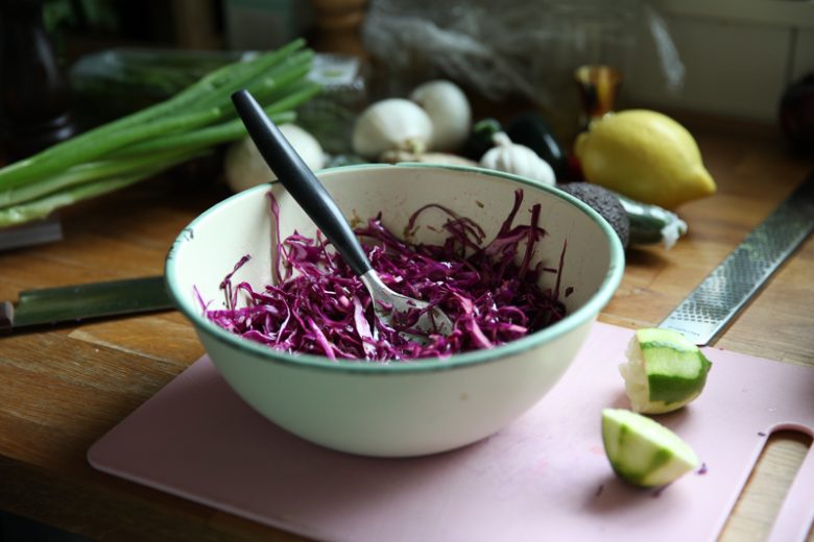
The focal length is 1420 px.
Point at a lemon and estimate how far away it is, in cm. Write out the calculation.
Pixel: (644, 158)
Opposite edges: (579, 136), (714, 182)
Apparent span = √((714 − 579)² + (182 − 136)²) = 143 px
True span ≈ 10.2 cm
Depth = focal length × true span / apparent span = 1420 × 10.2 / 143 = 101.3 cm
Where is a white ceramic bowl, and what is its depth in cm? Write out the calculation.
Pixel: (394, 387)
Opposite edges: (191, 318), (611, 296)
Apparent span = √((611 − 191)² + (318 − 296)²) = 421 px
True span ≈ 21.0 cm
Depth = focal length × true span / apparent span = 1420 × 21.0 / 421 = 70.8 cm
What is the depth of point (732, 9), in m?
1.216
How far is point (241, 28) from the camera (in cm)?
134.5
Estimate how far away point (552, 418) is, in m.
0.777
